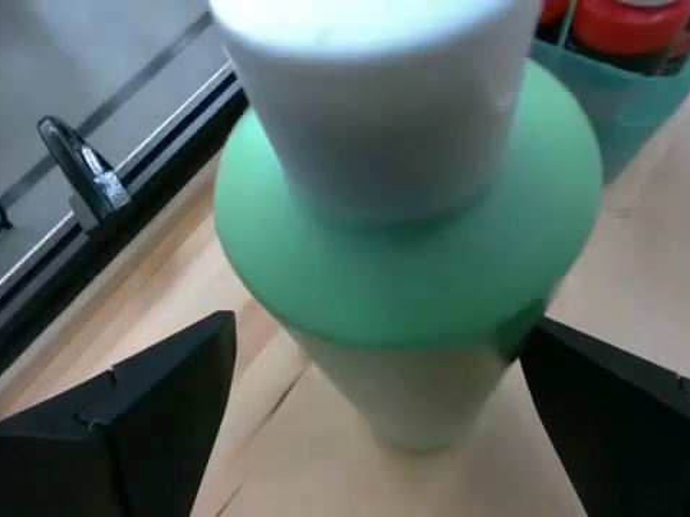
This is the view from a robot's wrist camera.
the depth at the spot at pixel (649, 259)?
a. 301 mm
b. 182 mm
b. 182 mm
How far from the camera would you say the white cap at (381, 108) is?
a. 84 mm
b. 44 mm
b. 44 mm
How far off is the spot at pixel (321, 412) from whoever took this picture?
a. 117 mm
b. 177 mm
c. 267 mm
b. 177 mm
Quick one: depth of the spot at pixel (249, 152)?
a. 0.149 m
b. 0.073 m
b. 0.073 m
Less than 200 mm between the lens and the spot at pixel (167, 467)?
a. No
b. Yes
b. Yes
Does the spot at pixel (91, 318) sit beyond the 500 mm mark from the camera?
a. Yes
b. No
b. No
